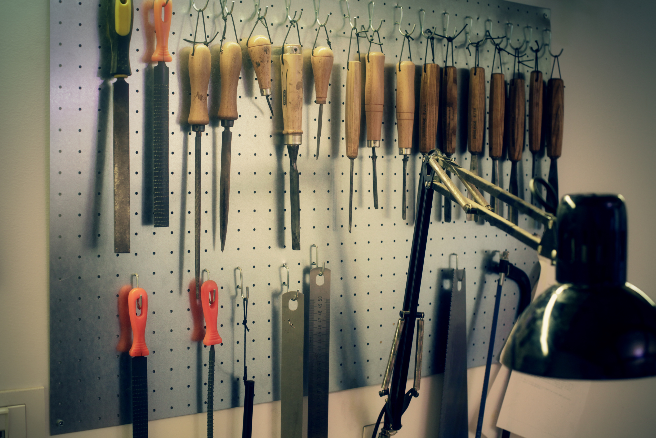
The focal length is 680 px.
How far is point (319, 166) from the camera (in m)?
0.987
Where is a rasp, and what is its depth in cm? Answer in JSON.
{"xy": [228, 122], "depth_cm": 90.9}
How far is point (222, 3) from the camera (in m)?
0.909
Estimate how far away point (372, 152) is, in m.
1.013
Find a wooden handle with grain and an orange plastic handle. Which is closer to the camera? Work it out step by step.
Wooden handle with grain: at (354, 107), depth ≈ 97.6 cm
Orange plastic handle: at (138, 321), depth ≈ 86.9 cm
Depths: 86.9 < 97.6
Answer: orange plastic handle
